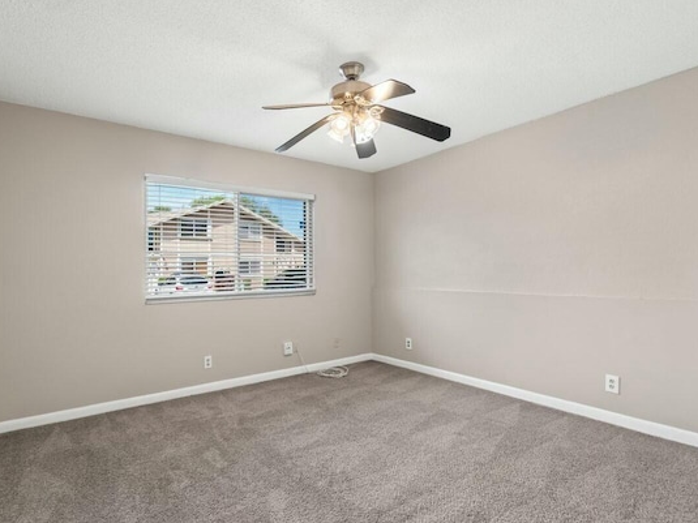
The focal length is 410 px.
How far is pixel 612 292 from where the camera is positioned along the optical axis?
10.0ft

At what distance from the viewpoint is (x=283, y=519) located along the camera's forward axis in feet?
6.08

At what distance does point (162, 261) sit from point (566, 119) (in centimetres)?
362

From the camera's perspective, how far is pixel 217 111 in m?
3.18

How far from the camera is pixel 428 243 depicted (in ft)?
14.7

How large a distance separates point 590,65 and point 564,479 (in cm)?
246

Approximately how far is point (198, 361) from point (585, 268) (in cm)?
340

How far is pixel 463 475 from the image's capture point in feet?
7.43

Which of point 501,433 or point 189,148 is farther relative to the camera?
point 189,148

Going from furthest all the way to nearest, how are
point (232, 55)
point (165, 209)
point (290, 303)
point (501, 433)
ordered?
point (290, 303) > point (165, 209) > point (501, 433) > point (232, 55)

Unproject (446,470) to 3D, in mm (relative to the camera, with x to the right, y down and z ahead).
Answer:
(552, 1186, 2323)

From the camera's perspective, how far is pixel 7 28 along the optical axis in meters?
2.06

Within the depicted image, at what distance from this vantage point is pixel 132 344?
11.2 feet

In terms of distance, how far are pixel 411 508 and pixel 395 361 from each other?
9.34ft

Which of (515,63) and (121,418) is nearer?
(515,63)

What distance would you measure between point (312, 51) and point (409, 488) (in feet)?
8.08

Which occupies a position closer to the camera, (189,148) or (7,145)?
(7,145)

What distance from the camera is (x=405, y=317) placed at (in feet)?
15.4

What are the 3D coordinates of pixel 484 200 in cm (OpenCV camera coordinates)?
(129, -58, 392)

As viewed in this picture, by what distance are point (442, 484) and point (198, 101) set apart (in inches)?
117

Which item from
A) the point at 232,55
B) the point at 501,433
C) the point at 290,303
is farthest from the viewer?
the point at 290,303

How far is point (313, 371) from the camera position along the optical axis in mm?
4497

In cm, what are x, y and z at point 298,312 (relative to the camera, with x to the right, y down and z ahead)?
(-57, 56, 446)
